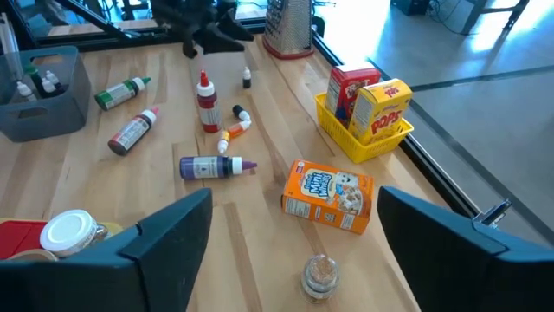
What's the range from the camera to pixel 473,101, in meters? Around 2.087m.
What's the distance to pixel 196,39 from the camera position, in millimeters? Maybe 528mm.
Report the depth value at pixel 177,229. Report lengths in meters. Approximately 0.075m.
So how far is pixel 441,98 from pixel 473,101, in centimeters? The distance is about 22.6cm.
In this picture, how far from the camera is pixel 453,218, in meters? 0.076m.
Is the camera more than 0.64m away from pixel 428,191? no
